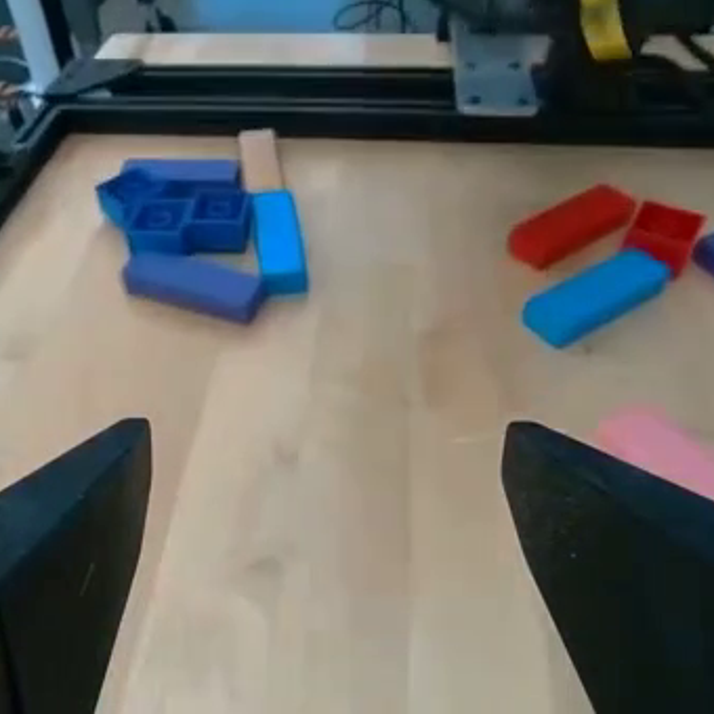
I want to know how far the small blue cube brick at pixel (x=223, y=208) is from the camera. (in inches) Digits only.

15.4

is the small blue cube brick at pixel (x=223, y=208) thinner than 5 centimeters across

Yes.

